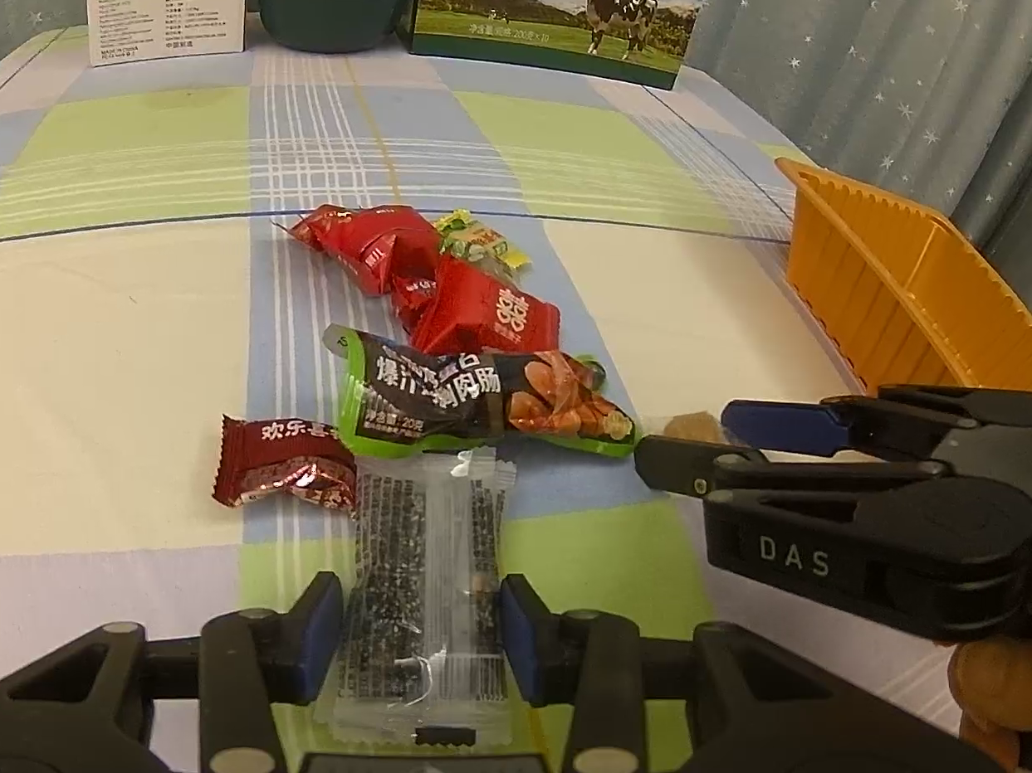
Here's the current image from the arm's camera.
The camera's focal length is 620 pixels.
<question>If the image were rotated by two quarter turns, would the small red foil candy at (295, 456) sit on the right or left?</question>
<answer>right</answer>
<question>Which direction, right or left, would you tug the small red foil candy at (295, 456) to get it farther from the middle of the image?</question>
<answer>left</answer>
<question>Suppose the lens faces south horizontally: is the orange tray at (913, 307) more to the east or west of the image centre?</question>
<answer>west</answer>
